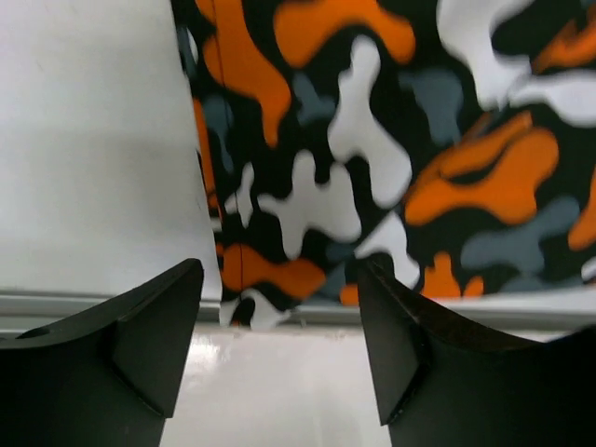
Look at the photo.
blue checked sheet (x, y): Not in view.
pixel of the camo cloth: (x=372, y=168)
